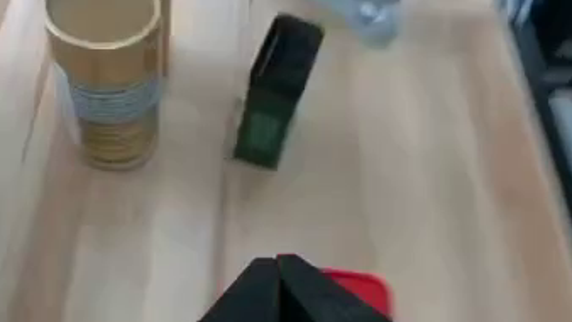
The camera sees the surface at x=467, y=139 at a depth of 0.41 m.
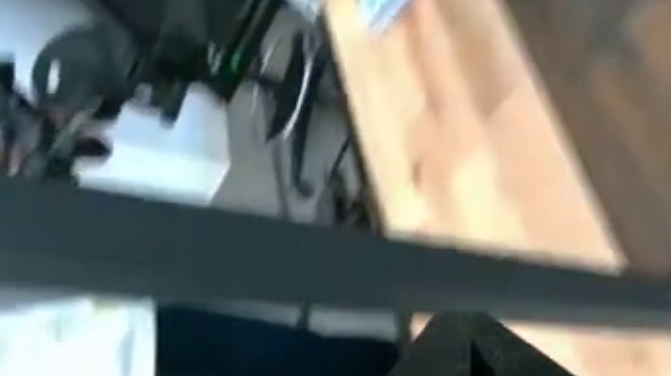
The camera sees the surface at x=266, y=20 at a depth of 0.92 m.
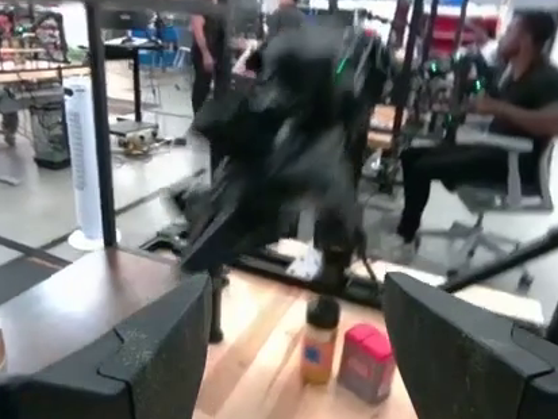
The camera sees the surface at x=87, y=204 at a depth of 2.42 m.
